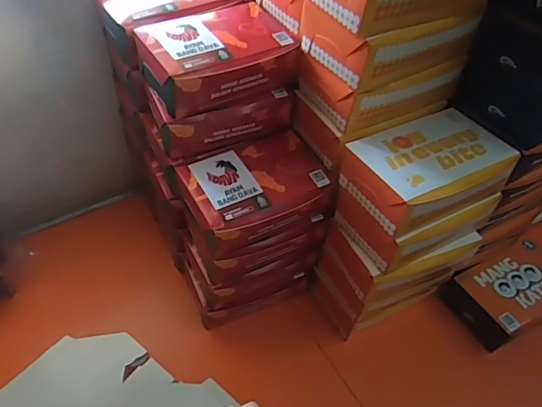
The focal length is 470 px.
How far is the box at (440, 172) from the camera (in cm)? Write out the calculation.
Edge pixels: (357, 202), (499, 138)
Real size: about 18.6 cm
Size in pixels = sqrt((499 - 357)^2 + (202 - 138)^2) = 156 px
Depth = focal length * real size / size in pixels = 470 * 18.6 / 156 = 56.0 cm
